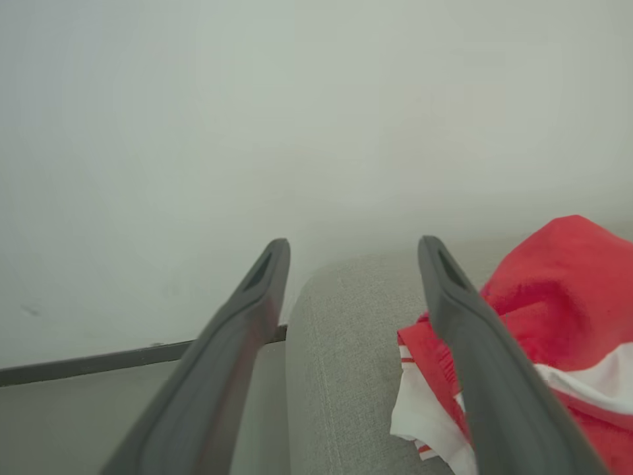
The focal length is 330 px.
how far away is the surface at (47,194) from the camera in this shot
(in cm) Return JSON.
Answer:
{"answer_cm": 54.8}
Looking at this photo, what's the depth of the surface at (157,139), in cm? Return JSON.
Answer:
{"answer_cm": 53.2}
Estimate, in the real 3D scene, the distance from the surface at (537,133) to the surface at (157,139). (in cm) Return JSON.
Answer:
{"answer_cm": 69.7}
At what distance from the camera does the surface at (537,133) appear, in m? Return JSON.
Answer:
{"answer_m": 0.615}
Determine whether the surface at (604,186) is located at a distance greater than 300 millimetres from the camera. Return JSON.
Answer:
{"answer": true}
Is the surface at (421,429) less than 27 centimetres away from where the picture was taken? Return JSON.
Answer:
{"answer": true}
